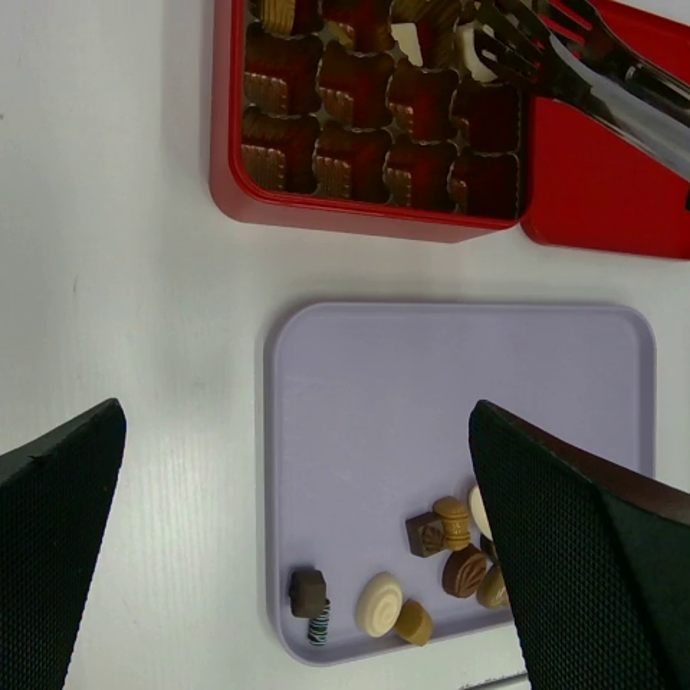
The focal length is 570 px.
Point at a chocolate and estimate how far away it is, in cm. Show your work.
Location: (466, 568)
Opposite edges: (453, 594), (476, 548)
Size in the image = √((476 − 453)² + (594 − 548)²) = 51 px
Real size ≈ 3.4 cm
Depth = focal length × real size / size in the image = 570 × 3.4 / 51 = 38.0 cm
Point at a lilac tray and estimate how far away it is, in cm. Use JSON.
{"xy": [375, 387], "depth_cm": 36.0}
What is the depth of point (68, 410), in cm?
30.0
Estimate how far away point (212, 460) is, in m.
0.327
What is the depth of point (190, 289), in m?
0.321
